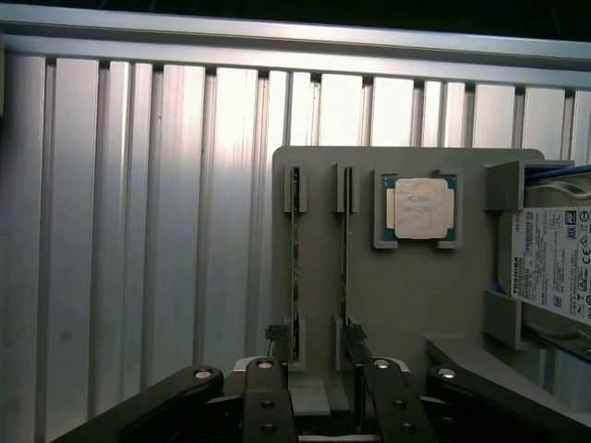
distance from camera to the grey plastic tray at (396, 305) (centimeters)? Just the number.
27.2
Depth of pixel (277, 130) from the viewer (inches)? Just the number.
10.8
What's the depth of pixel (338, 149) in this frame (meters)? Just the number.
0.270
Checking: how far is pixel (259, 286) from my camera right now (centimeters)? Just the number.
27.7
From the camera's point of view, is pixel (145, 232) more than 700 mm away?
No.
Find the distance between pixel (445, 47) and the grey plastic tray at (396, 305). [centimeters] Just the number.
20.0
